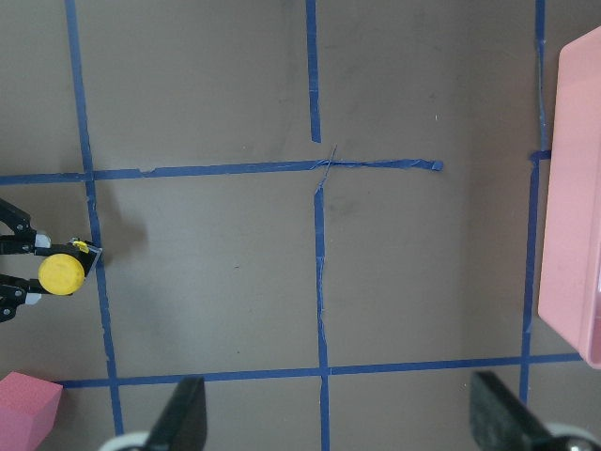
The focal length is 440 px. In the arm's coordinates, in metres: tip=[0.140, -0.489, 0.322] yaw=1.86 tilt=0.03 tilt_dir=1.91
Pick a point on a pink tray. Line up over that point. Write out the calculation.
Pink tray: at (570, 282)
Going straight down, the gripper lands at: (307, 249)
Error right in the image ≈ 0.259 m
Error up in the image ≈ -0.032 m
Image right, in the arm's axes = (cos(yaw), sin(yaw)) = (cos(1.86), sin(1.86)) = (-0.285, 0.958)
Image up, in the arm's axes = (-sin(yaw), cos(yaw)) = (-0.958, -0.285)
Move = error right * image right + error up * image up = 0.259 * (-0.285, 0.958) + (-0.032) * (-0.958, -0.285) = (-0.043, 0.257) m
Goal = tip + move = (0.140, -0.489) + (-0.043, 0.257) = (0.097, -0.232) m
Distance to move = sqrt((-0.043)^2 + 0.257^2) = 0.261 m
Lined up to begin with (within 0.02 m)? 0.261 >= 0.02, so no
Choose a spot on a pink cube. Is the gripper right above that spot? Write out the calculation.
Pink cube: at (28, 398)
Going straight down, the gripper lands at: (307, 249)
Error right in the image ≈ -0.304 m
Error up in the image ≈ -0.148 m
Image right, in the arm's axes = (cos(yaw), sin(yaw)) = (cos(1.86), sin(1.86)) = (-0.285, 0.958)
Image up, in the arm's axes = (-sin(yaw), cos(yaw)) = (-0.958, -0.285)
Move = error right * image right + error up * image up = -0.304 * (-0.285, 0.958) + (-0.148) * (-0.958, -0.285) = (0.228, -0.249) m
Goal = tip + move = (0.140, -0.489) + (0.228, -0.249) = (0.368, -0.738) m
Distance to move = sqrt(0.228^2 + (-0.249)^2) = 0.338 m
Lined up (within 0.02 m)? 0.338 >= 0.02, so no
